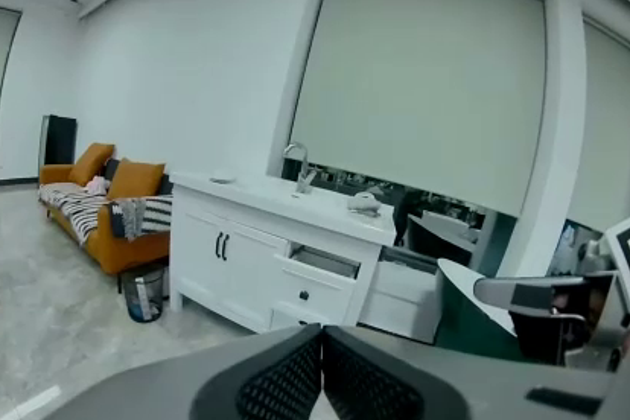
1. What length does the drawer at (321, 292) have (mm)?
~261 mm
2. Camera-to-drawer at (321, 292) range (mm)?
~746 mm
